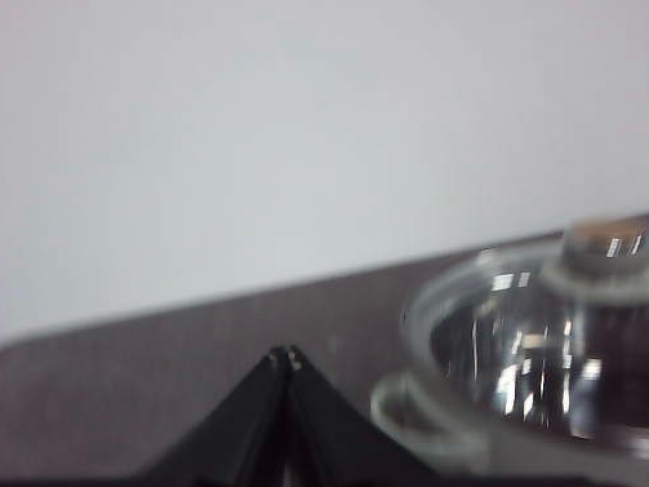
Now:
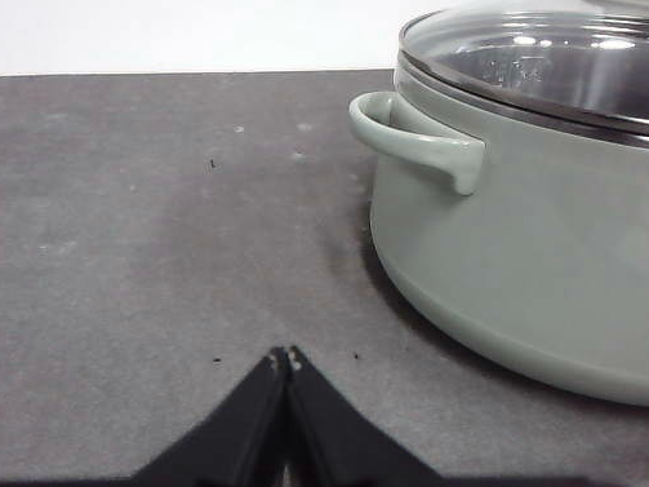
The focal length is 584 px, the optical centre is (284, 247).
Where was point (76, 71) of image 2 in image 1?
[126, 313]
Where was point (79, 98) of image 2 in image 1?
[131, 344]
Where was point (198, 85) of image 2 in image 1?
[233, 311]
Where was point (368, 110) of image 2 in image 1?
[385, 398]
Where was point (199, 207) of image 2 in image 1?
hidden
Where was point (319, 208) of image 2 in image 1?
hidden
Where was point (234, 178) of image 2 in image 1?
hidden
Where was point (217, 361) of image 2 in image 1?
out of view
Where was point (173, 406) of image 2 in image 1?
out of view
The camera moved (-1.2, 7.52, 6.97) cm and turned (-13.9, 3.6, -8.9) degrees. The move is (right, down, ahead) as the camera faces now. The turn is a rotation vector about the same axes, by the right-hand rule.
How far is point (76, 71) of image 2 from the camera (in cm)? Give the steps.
Same point in image 1: (126, 313)
Lens distortion: small
With the camera's turn undone = (126, 313) rotated by (13.9, -3.6, 8.9) degrees = (87, 142)
Disparity in y = 142 - 71 = 71 px
Pixels from centre = 142 - 247 = -105 px
Depth = (focal length * move down - pixels from centre * move ahead) / disparity = (584 * 7.52 - (-105) * 6.97) / 71 = (4391.68 - (-731.85)) / 71 = 5123.53 / 71 = 72.2 cm
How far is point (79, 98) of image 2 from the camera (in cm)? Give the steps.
Same point in image 1: (131, 344)
Lens distortion: small
With the camera's turn undone = (131, 344) rotated by (13.9, -3.6, 8.9) degrees = (90, 174)
Disparity in y = 174 - 98 = 76 px
Pixels from centre = 174 - 247 = -73 px
Depth = (focal length * move down - pixels from centre * move ahead) / disparity = (584 * 7.52 - (-73) * 6.97) / 76 = (4391.68 - (-508.81)) / 76 = 4900.49 / 76 = 64.5 cm
